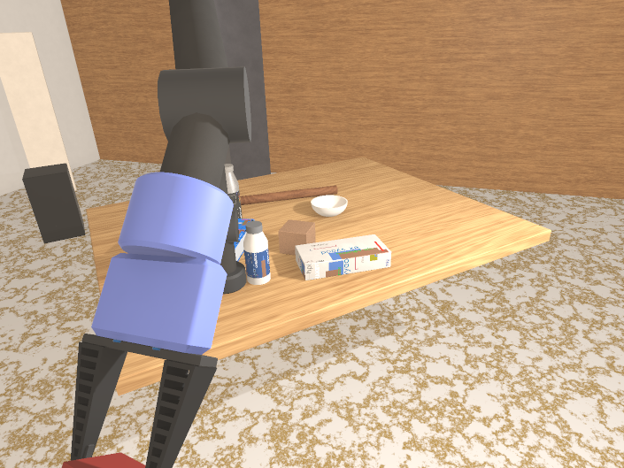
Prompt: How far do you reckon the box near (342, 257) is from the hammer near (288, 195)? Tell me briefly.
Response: Around 0.41 m, point to point.

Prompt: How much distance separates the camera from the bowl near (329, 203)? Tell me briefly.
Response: Maybe 1.12 m.

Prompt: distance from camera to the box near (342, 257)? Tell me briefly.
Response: Around 0.82 m.

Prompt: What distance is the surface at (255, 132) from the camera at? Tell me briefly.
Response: The depth is 2.11 m.

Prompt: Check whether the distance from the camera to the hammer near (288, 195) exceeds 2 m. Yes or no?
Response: No

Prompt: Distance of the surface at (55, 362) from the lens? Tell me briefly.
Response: 1.80 m or so.

